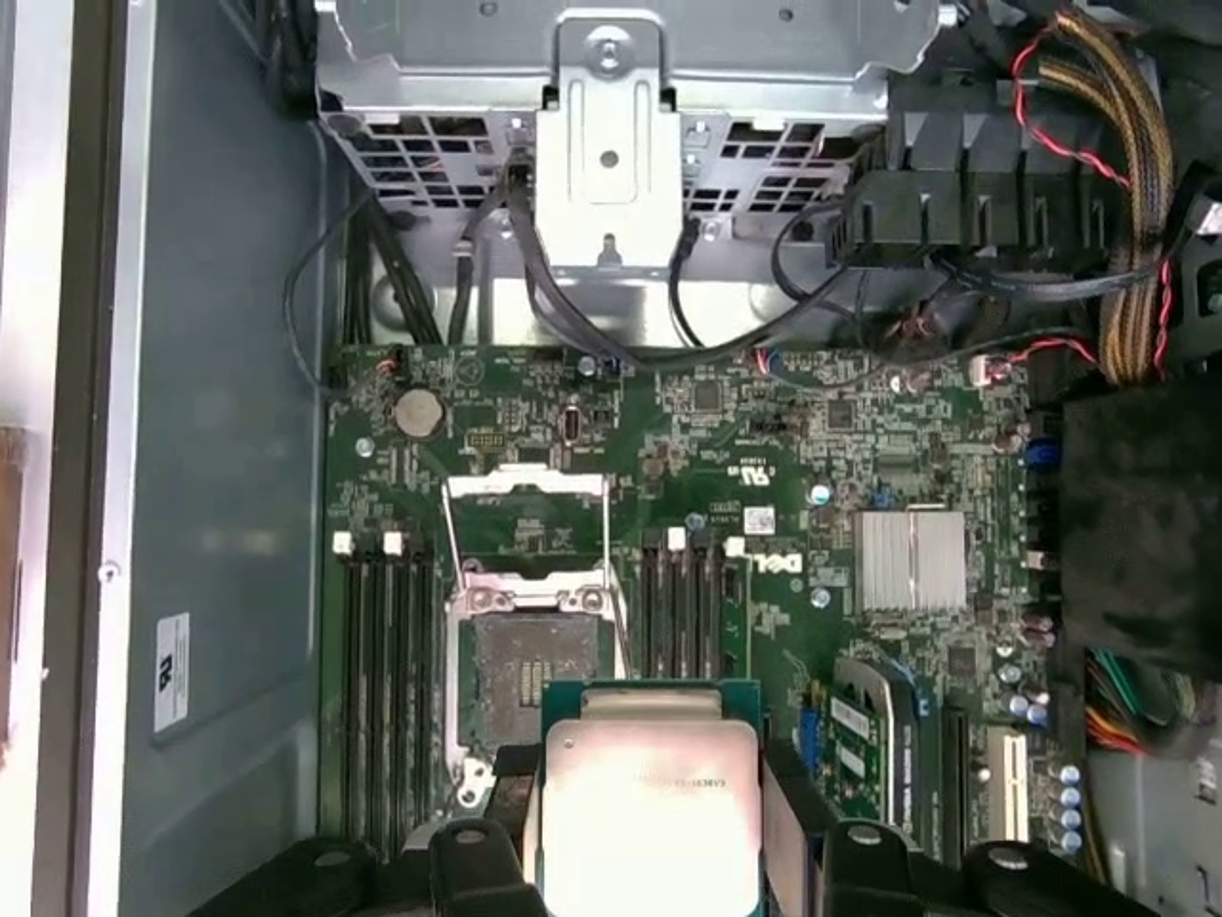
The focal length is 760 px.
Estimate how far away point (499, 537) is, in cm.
32.2
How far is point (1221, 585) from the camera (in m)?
0.226
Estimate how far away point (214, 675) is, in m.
0.233
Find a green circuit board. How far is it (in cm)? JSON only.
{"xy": [745, 476], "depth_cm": 32.6}
